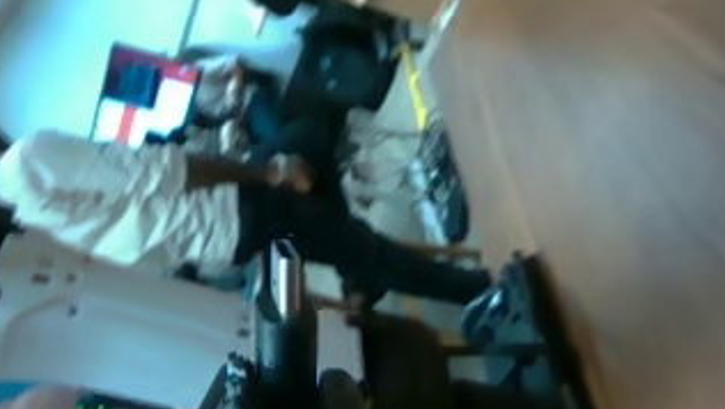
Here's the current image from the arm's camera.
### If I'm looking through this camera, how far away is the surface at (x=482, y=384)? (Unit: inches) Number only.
18

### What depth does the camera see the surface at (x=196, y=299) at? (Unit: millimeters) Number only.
386

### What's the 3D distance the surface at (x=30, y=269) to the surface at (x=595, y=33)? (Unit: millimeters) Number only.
436

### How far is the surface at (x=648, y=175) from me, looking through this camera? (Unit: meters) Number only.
0.48

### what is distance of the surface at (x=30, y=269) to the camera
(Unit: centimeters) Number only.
35

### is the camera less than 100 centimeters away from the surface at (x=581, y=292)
Yes.

